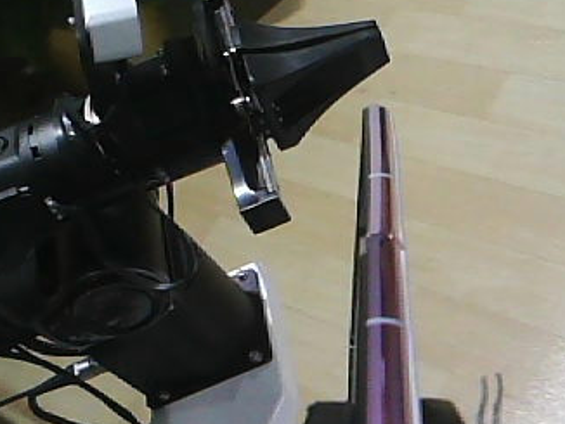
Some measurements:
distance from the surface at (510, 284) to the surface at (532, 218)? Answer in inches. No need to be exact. roughly 5 inches
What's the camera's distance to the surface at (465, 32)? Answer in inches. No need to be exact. roughly 71 inches
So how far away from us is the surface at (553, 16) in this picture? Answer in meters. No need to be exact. roughly 1.72 meters
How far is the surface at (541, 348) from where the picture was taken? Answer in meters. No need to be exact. roughly 1.32 meters
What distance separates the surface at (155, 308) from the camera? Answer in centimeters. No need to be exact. roughly 46 centimeters
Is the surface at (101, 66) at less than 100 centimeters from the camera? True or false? true
